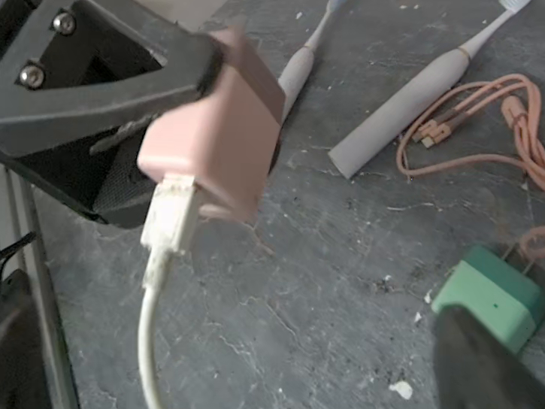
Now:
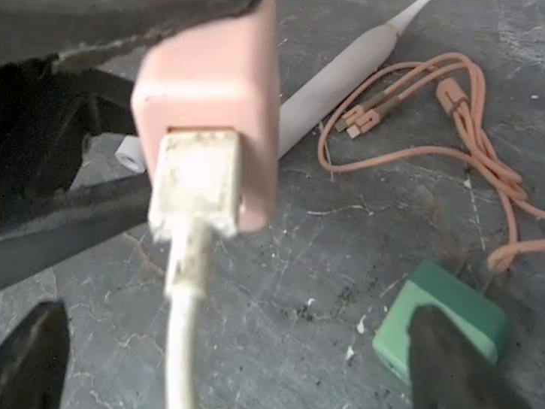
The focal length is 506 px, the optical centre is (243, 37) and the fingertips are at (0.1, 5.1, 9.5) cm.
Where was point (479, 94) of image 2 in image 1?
[535, 110]
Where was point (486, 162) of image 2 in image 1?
[537, 169]
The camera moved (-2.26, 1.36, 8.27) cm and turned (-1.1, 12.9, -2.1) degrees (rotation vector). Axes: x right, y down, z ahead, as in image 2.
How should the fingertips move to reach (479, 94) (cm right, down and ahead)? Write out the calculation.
In image 1: (535, 110)
Lens distortion: small
Without the rotation = (535, 110) rotated by (1.1, -12.9, 2.1) degrees = (396, 101)
Disparity in x = 396 - 479 = -83 px
Pixels from centre = 396 - 243 = 153 px
Depth = (focal length * move right - pixels from centre * move ahead) / disparity = (506 * (-2.26) - 153 * 8.27) / (-83) = (-1143.56 - 1265.31) / (-83) = -2408.87 / (-83) = 29.0 cm
Right of the camera ~ 13.6 cm
Down from the camera ~ 3.0 cm
Offset = (right, down, depth) - fingertips = (13.6, 3.0, 29.0) - (0.1, 5.1, 9.5) = (13.5, -2.1, 19.5) cm
Between the fingers? no
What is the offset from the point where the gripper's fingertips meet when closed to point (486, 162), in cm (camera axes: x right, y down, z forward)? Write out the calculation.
In image 1: (537, 169)
Lens distortion: small
Without the rotation = (537, 169) rotated by (1.1, -12.9, 2.1) degrees = (395, 154)
Disparity in x = 395 - 486 = -91 px
Pixels from centre = 395 - 243 = 152 px
Depth = (focal length * move right - pixels from centre * move ahead) / disparity = (506 * (-2.26) - 152 * 8.27) / (-91) = (-1143.56 - 1257.04) / (-91) = -2400.6 / (-91) = 26.4 cm
Right of the camera ~ 12.7 cm
Down from the camera ~ 6.1 cm
Offset = (right, down, depth) - fingertips = (12.7, 6.1, 26.4) - (0.1, 5.1, 9.5) = (12.6, 1.0, 16.9) cm
Between the fingers? no
